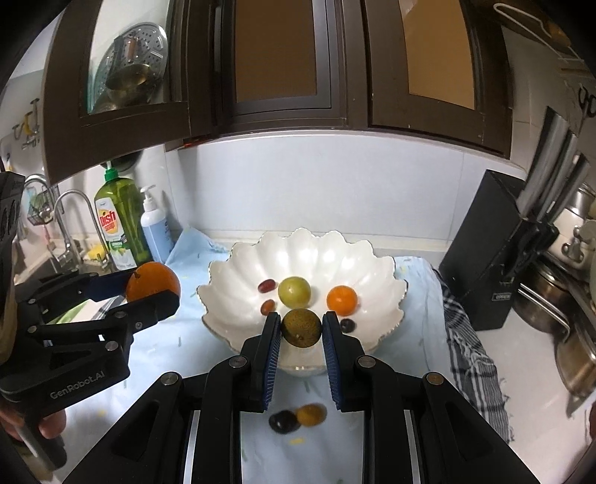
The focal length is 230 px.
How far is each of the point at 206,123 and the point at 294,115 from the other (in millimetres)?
196

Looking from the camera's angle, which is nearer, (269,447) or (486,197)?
(269,447)

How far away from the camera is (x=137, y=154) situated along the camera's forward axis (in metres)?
0.386

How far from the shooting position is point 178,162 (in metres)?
0.392

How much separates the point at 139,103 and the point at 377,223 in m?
0.533

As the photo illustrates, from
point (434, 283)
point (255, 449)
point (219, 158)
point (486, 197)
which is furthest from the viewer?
point (219, 158)

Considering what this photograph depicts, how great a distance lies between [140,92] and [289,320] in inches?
18.97

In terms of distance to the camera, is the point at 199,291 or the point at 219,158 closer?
the point at 199,291

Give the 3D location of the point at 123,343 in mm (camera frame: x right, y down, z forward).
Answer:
(-86, 43, 81)

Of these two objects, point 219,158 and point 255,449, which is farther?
point 219,158

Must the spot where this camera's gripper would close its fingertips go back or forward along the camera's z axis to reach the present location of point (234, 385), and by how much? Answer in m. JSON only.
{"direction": "back", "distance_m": 0.065}

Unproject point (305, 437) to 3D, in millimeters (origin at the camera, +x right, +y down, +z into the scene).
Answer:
(4, 180, 176)

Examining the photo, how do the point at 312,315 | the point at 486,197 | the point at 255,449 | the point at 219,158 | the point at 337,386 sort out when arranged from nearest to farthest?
the point at 337,386 < the point at 312,315 < the point at 255,449 < the point at 486,197 < the point at 219,158

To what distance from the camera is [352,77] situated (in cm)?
32.4

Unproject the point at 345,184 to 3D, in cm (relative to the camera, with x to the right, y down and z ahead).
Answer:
(7.6, -12.4, 37.8)

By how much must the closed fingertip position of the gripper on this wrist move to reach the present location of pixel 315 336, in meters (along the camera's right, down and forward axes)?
(0.006, 0.005, -0.015)

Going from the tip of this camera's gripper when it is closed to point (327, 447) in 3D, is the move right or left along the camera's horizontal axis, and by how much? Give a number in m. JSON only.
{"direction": "right", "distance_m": 0.025}

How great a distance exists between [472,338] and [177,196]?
1.975 feet

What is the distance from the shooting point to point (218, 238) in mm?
472

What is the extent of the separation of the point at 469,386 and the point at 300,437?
212 mm

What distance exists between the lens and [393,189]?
1.210ft

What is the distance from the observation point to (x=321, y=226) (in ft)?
1.411

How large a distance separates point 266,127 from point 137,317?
0.466m

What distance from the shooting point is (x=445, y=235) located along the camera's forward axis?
394 mm

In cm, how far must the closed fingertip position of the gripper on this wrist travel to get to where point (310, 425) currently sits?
14.2

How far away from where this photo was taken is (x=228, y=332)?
257mm

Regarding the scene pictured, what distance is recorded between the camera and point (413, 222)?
39.4 cm
